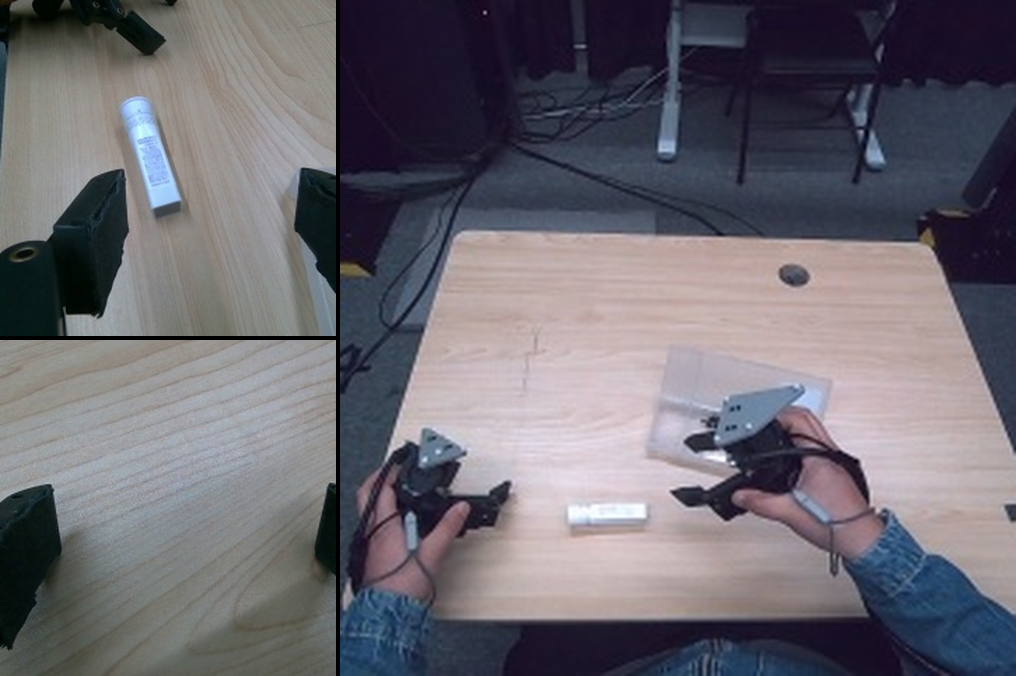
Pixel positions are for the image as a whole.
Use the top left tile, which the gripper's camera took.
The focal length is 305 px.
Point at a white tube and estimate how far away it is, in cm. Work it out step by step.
Location: (149, 154)
Edges: (138, 159), (166, 151)
Apparent size = √((166 - 138)² + (159 - 151)²) = 29 px
Actual size ≈ 2.0 cm
Depth = focal length × actual size / apparent size = 305 × 2.0 / 29 = 21.0 cm
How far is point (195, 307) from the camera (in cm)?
17.3
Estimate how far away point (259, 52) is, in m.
0.29
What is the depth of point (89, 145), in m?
0.23
